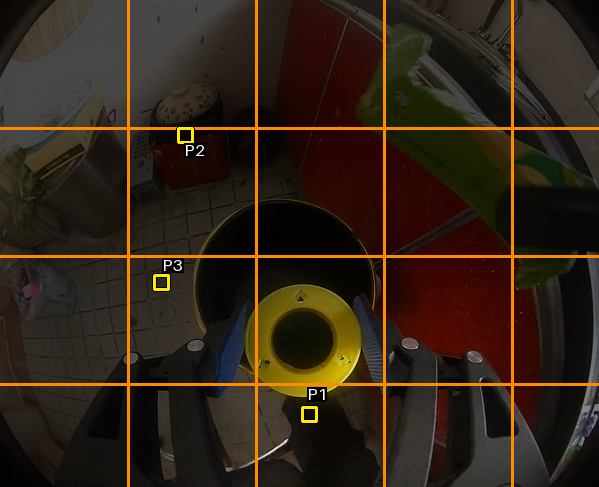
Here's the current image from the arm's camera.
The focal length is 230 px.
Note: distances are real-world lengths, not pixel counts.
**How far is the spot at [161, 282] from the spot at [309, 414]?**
25.0 in

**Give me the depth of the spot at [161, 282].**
27.4 in

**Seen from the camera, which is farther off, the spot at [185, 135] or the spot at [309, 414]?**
the spot at [185, 135]

